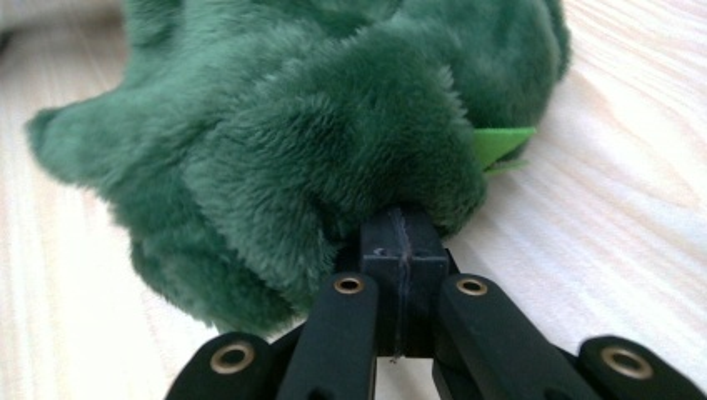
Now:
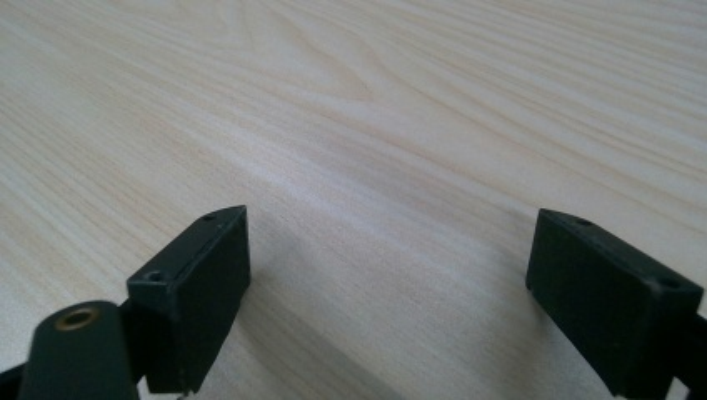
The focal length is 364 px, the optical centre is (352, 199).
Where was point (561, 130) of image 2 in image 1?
out of view
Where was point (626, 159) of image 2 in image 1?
out of view
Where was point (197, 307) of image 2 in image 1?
on the gripper
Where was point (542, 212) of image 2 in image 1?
on the gripper
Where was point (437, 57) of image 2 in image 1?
out of view
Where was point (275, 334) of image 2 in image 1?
out of view
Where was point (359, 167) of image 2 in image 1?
[674, 294]
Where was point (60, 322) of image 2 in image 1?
on the gripper
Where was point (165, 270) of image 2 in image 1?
on the gripper
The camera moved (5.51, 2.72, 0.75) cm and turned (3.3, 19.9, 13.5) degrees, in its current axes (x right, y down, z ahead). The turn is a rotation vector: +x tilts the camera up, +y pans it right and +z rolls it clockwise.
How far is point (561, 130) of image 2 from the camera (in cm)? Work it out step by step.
In image 1: out of view, so can't triangulate
Estimated depth ≈ 13.0 cm
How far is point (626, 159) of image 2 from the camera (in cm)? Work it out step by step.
In image 1: out of view, so can't triangulate
Estimated depth ≈ 12.4 cm
